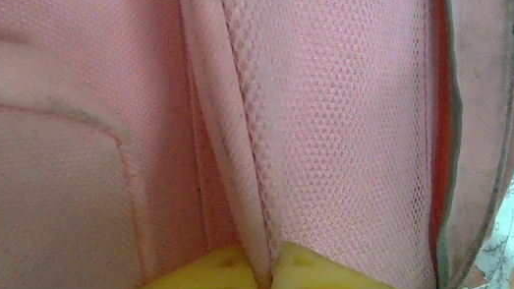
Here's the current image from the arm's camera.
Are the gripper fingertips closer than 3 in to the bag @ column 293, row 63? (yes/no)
Yes
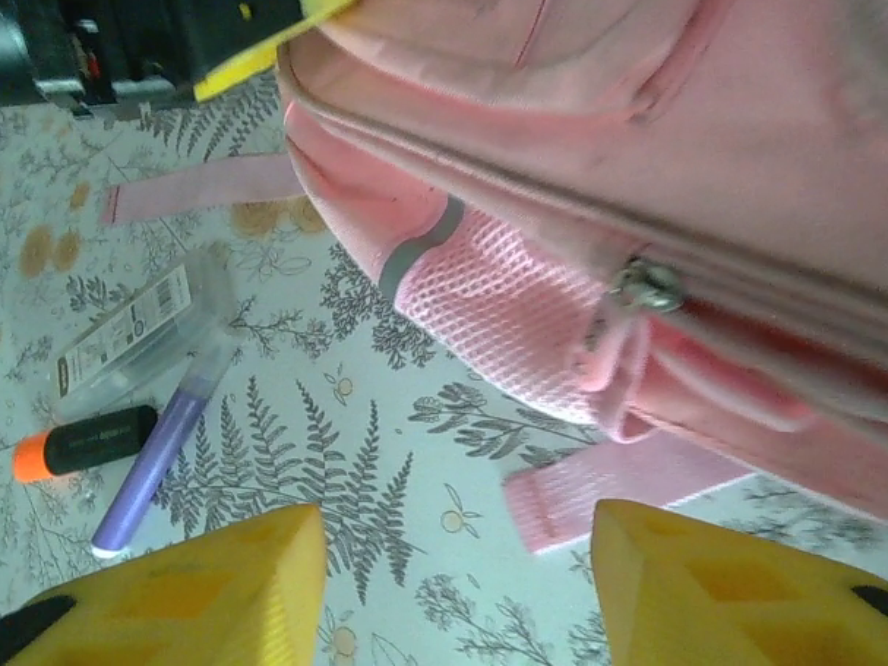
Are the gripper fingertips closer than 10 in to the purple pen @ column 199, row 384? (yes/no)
Yes
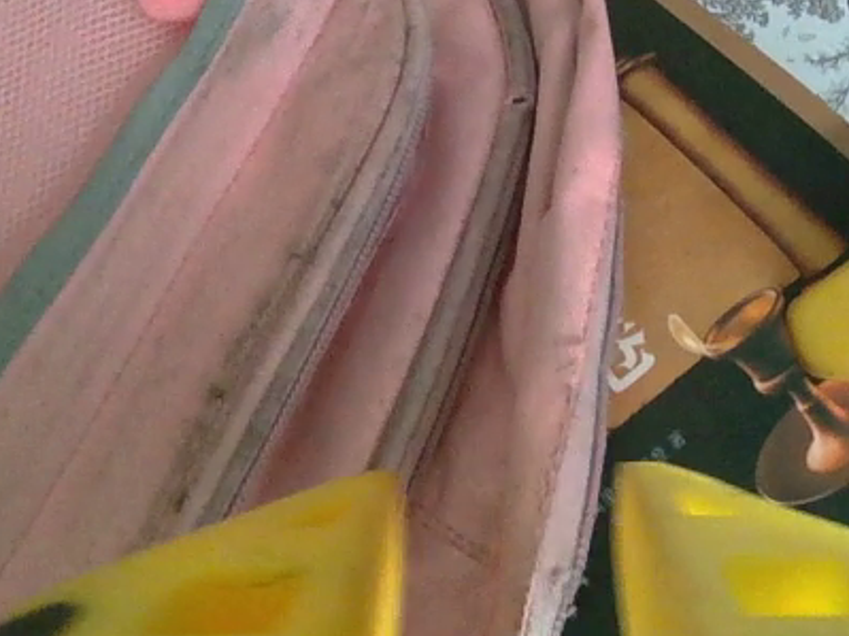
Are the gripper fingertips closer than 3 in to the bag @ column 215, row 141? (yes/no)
No
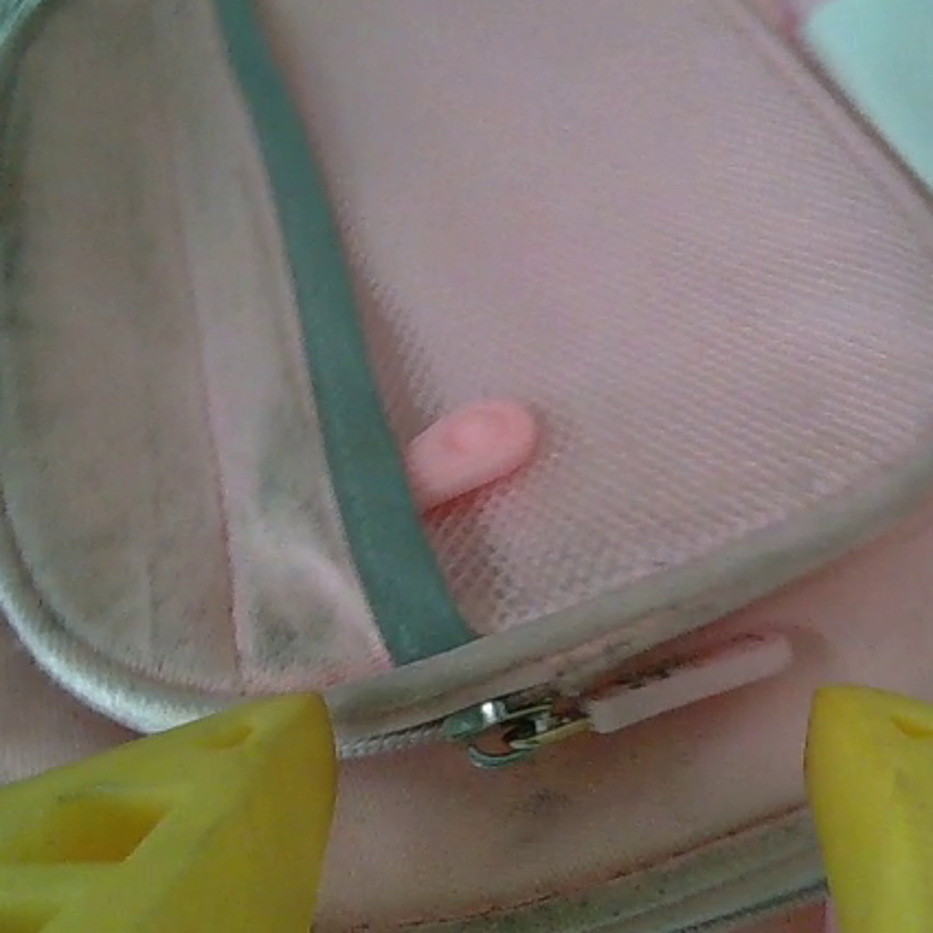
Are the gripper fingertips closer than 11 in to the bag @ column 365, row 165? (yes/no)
Yes
